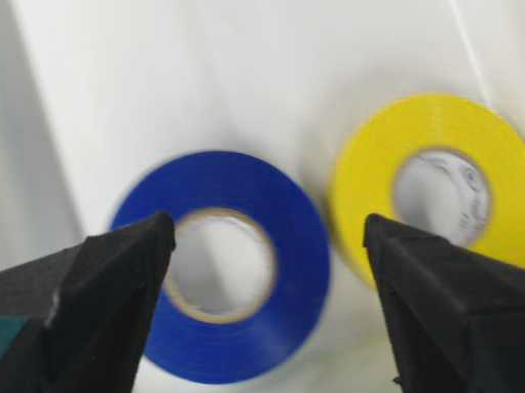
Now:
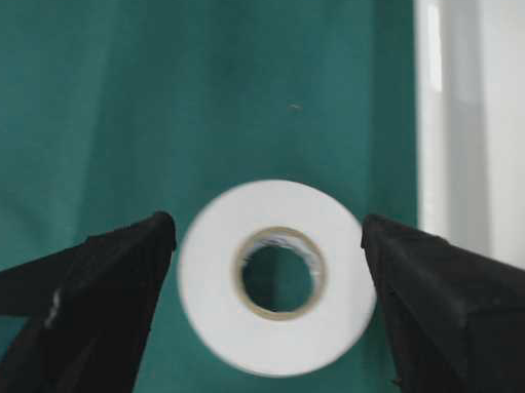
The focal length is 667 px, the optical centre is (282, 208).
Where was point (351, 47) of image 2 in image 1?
out of view
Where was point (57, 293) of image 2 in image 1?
on the gripper
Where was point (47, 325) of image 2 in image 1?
on the gripper
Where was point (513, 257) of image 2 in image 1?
[95, 163]
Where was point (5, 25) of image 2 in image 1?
out of view
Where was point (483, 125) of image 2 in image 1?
[19, 13]
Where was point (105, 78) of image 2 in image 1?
out of view
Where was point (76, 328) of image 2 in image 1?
on the gripper
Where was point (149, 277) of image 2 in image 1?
on the gripper
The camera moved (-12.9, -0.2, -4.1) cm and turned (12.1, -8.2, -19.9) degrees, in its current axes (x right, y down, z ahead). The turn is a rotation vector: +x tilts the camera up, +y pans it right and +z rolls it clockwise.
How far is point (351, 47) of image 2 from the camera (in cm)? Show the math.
Match in image 1: out of view, so can't triangulate
Depth by eye ≈ 31.1 cm
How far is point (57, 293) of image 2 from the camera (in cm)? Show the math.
Match in image 1: it moves with the camera, so can't triangulate
Depth by eye ≈ 9.6 cm
